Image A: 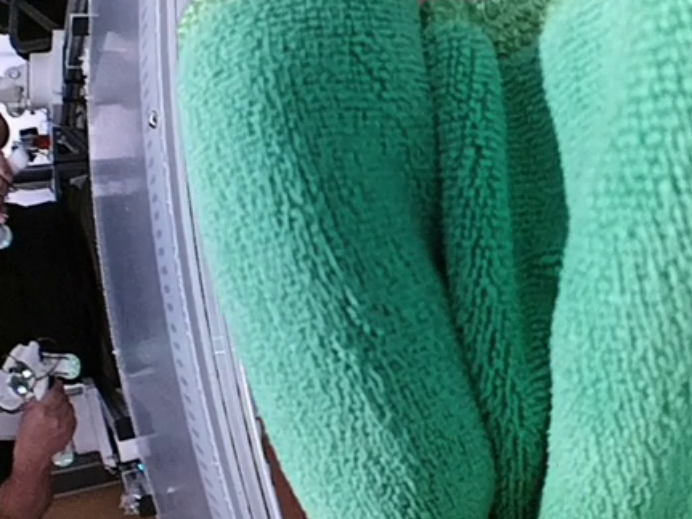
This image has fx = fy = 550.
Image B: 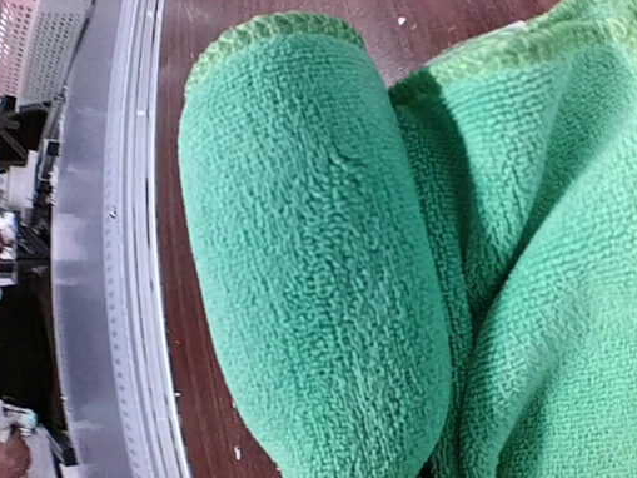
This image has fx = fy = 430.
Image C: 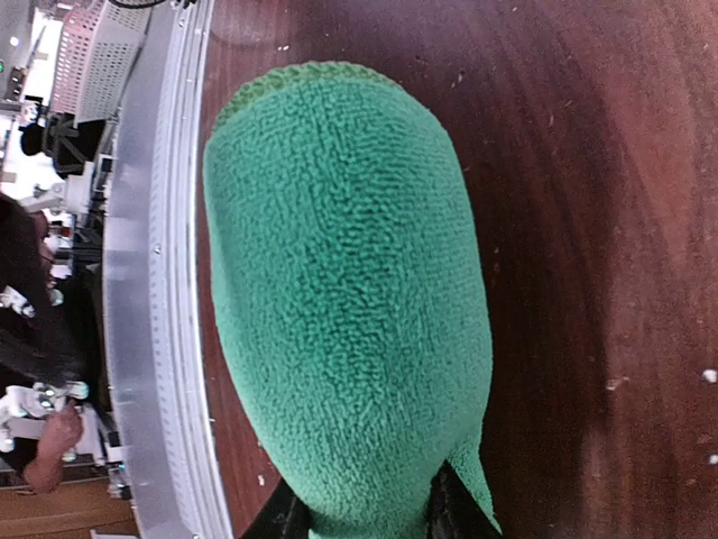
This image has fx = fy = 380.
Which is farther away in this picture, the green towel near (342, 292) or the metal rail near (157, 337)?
metal rail
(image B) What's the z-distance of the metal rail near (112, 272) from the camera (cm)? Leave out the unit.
32.9
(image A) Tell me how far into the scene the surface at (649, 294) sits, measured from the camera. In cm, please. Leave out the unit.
4.8
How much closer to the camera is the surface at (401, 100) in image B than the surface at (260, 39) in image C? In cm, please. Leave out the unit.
12.1
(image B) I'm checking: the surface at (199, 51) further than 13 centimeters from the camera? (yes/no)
Yes
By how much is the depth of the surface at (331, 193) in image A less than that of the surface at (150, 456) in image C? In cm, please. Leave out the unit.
32.0
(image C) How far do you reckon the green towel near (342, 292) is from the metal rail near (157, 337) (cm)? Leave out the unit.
33.1
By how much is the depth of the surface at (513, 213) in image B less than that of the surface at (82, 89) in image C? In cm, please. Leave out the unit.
50.9
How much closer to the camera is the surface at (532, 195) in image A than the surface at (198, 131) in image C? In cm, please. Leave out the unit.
20.3
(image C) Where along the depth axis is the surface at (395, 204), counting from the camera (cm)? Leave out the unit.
6.2
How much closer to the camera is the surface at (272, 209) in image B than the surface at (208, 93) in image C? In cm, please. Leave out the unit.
19.8
